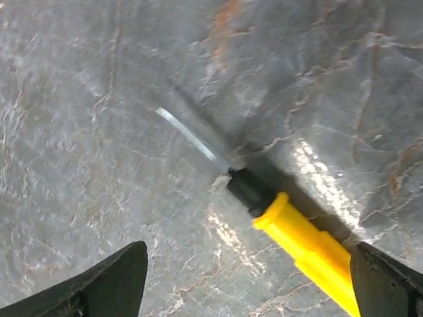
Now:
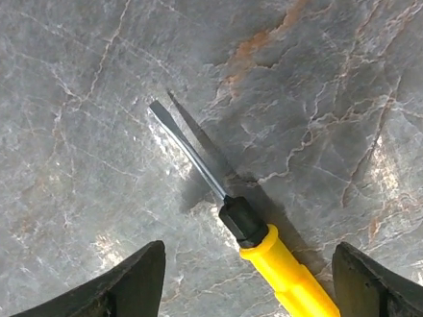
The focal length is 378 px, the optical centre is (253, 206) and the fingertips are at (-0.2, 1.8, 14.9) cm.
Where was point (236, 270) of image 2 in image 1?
[265, 241]
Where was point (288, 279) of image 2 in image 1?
[304, 247]
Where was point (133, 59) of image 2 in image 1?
[134, 53]
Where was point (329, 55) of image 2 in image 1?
[301, 3]
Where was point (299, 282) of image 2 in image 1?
[313, 251]
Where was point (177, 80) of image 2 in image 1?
[172, 64]
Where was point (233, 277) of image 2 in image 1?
[264, 248]
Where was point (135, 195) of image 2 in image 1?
[164, 177]
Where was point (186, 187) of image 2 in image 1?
[204, 164]
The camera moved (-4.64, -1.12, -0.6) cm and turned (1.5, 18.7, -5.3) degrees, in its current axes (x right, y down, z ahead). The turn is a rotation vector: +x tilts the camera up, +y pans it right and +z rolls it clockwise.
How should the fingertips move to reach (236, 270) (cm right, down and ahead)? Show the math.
Match in image 1: (265, 241)
Lens distortion: small
Corrected for the turn = (265, 241) rotated by (-1.5, -18.7, 5.3) degrees = (134, 248)
Shift in x = 134 - 236 = -102 px
Pixels from centre = 134 - 253 = -119 px
Depth = (focal length * move right - pixels from centre * move ahead) / shift = (378 * (-4.64) - (-119) * (-0.6)) / (-102) = (-1753.92 - 71.4) / (-102) = -1825.32 / (-102) = 17.9 cm
Right of the camera = (x - centre x) * depth / focal length = (236 - 253) * 17.9 / 378 = -0.8 cm
Down from the camera = (y - centre y) * depth / focal length = (270 - 206) * 17.9 / 378 = 3.0 cm
Offset = (right, down, depth) - fingertips = (-0.8, 3.0, 17.9) - (-0.2, 1.8, 14.9) = (-0.6, 1.2, 3.0) cm
Between the fingers? no
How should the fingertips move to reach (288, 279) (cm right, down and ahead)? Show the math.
Match in image 1: (304, 247)
Lens distortion: small
Corrected for the turn = (304, 247) rotated by (-1.5, -18.7, 5.3) degrees = (175, 256)
Shift in x = 175 - 288 = -113 px
Pixels from centre = 175 - 253 = -78 px
Depth = (focal length * move right - pixels from centre * move ahead) / shift = (378 * (-4.64) - (-78) * (-0.6)) / (-113) = (-1753.92 - 46.8) / (-113) = -1800.72 / (-113) = 15.9 cm
Right of the camera = (x - centre x) * depth / focal length = (288 - 253) * 15.9 / 378 = 1.5 cm
Down from the camera = (y - centre y) * depth / focal length = (279 - 206) * 15.9 / 378 = 3.1 cm
Offset = (right, down, depth) - fingertips = (1.5, 3.1, 15.9) - (-0.2, 1.8, 14.9) = (1.7, 1.3, 1.0) cm
Between the fingers? maybe
